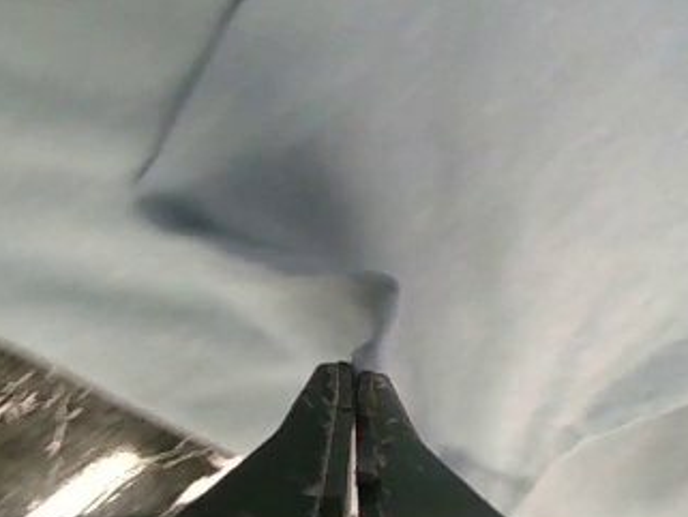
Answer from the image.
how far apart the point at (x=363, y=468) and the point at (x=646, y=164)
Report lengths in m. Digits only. 0.140
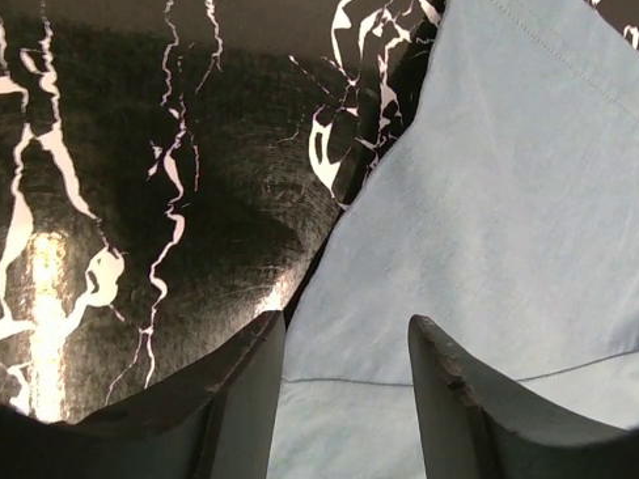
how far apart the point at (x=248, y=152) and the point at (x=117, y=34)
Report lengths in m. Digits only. 0.054
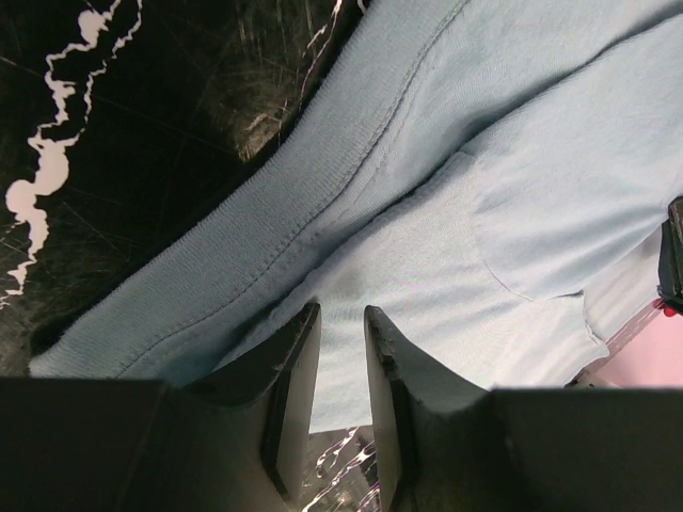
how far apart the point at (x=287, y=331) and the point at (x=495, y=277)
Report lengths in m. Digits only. 0.129
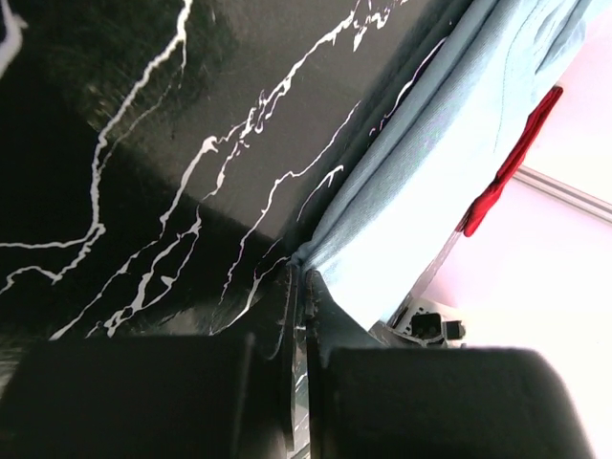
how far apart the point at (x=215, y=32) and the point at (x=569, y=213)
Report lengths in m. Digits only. 0.966
